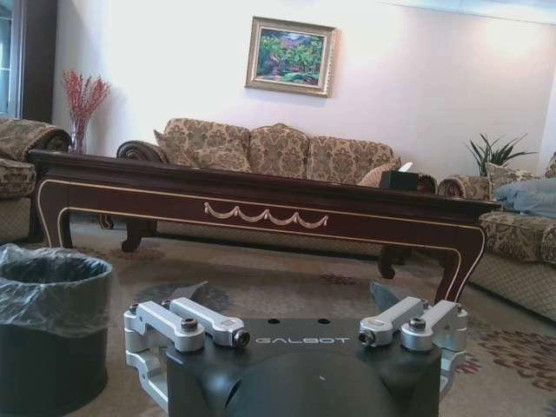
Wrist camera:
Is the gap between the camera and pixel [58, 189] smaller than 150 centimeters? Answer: Yes.
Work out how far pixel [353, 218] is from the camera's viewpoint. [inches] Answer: 49.4 inches.
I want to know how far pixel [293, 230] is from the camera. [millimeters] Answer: 1256 millimeters.
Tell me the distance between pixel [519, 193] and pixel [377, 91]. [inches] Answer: 74.5 inches.
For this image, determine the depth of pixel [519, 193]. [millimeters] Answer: 1736 millimeters.
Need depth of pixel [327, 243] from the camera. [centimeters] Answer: 237.6 centimeters.
